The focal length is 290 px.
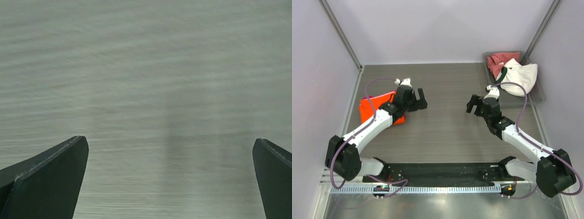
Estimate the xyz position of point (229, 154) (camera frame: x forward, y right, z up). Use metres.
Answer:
(0.249, 0.074, -0.040)

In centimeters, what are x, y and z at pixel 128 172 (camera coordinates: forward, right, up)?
(28.1, -1.7, -6.1)

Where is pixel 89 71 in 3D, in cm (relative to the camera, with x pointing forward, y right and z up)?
(32.0, -6.0, 4.1)

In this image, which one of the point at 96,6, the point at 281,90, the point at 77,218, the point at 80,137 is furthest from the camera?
the point at 96,6

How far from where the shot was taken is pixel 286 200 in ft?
0.34

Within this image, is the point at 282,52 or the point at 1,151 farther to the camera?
the point at 1,151

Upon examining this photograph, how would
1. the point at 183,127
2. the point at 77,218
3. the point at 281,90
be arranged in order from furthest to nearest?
the point at 77,218
the point at 183,127
the point at 281,90

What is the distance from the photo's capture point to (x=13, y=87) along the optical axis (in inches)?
13.95

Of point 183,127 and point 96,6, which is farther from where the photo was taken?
point 96,6

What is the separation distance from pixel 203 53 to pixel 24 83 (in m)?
0.21

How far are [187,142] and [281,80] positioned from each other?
0.10m

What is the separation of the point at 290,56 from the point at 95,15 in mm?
210

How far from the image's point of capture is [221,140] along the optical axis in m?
0.26

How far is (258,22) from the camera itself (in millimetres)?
262

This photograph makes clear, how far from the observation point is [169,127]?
10.83 inches

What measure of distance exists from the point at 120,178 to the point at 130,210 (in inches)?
1.23

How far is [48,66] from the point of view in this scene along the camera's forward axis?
1.119 feet

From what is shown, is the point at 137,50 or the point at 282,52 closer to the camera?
the point at 282,52

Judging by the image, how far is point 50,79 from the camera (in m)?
0.34

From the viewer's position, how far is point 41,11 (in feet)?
1.19

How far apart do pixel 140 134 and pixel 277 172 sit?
18.2 centimetres

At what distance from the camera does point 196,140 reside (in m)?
0.26

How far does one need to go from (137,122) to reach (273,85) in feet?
0.43
